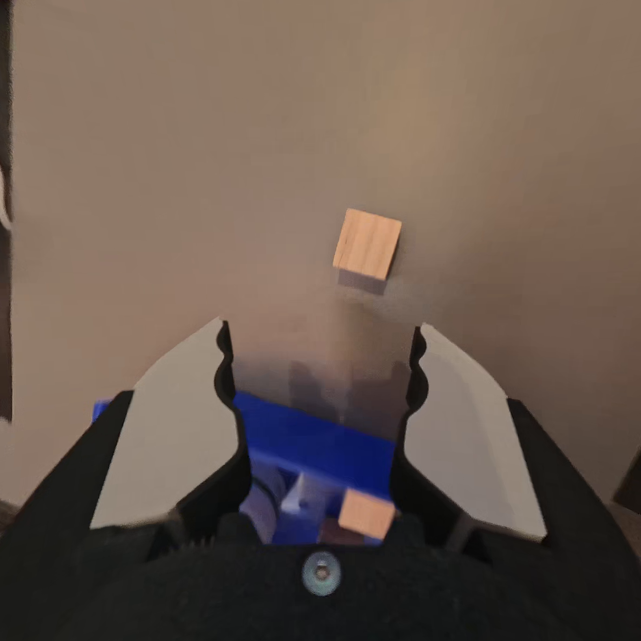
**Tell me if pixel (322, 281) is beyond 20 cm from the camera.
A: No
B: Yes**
B: Yes

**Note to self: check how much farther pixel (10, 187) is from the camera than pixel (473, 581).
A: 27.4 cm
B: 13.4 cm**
A: 27.4 cm

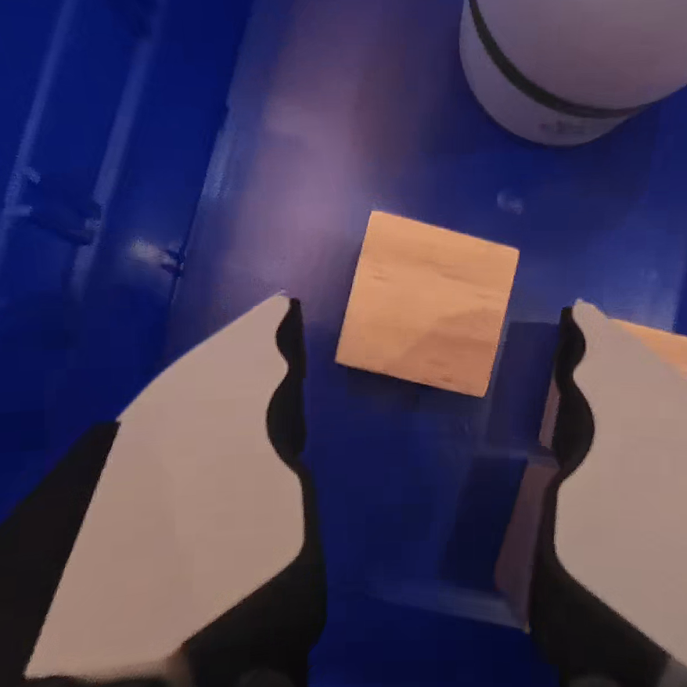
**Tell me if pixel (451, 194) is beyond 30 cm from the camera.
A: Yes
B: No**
B: No

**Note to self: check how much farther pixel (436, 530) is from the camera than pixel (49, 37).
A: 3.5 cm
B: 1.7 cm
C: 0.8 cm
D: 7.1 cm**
D: 7.1 cm

